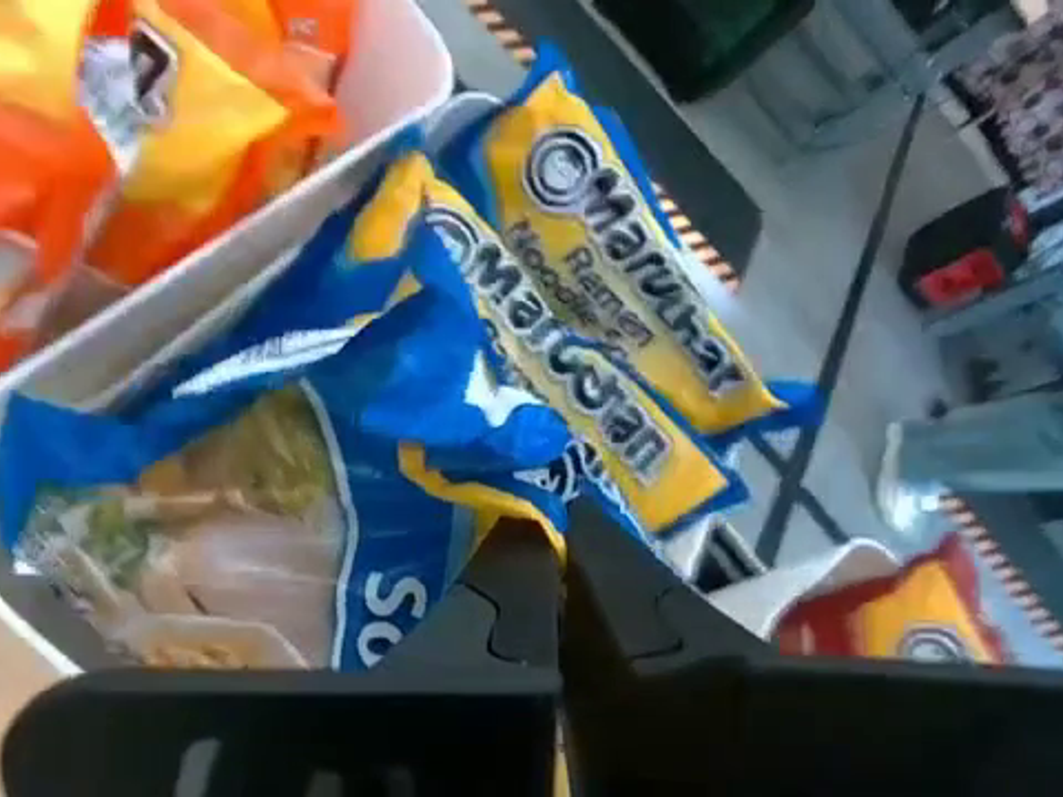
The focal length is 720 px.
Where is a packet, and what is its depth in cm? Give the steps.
Position in the image: (541, 164)
Edges: (500, 109), (755, 426)
Size in pixels = √((755 - 500)² + (426 - 109)²) = 407 px
Actual size ≈ 11.7 cm
Distance = focal length · actual size / size in pixels = 720 · 11.7 / 407 = 20.7 cm
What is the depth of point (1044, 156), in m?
3.15
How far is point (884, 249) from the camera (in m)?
2.71
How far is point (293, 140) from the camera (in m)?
0.15
